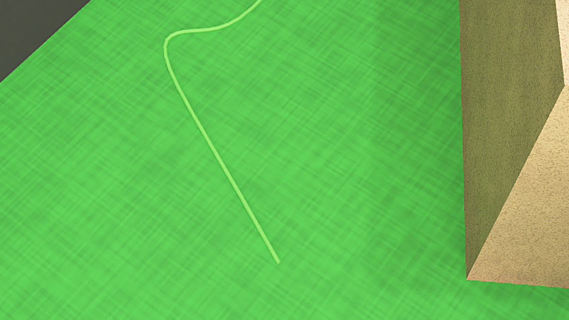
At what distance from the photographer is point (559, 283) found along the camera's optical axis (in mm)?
499

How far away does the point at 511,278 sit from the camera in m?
0.498

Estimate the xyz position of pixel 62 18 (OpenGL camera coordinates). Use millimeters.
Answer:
(-183, 116, -622)

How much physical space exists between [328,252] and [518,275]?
125 millimetres

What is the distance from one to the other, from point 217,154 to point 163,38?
0.405ft

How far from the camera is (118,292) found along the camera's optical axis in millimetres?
508

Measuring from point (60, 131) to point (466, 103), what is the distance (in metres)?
0.305

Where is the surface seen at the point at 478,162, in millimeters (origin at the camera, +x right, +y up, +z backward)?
(127, -2, -496)

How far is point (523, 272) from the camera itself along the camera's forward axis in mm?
488

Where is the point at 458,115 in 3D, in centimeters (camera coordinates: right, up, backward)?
(13.2, 3.4, -57.5)

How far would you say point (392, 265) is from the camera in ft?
1.687

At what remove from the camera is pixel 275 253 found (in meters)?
0.517

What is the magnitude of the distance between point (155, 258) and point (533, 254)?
24.7cm

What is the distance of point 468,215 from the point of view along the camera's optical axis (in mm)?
516

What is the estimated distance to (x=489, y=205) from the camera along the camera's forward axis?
1.484ft

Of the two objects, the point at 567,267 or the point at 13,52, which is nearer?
the point at 567,267

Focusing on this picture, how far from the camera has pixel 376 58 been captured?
0.604 metres

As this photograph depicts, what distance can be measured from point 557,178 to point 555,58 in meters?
0.075

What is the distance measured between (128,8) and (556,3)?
392 millimetres
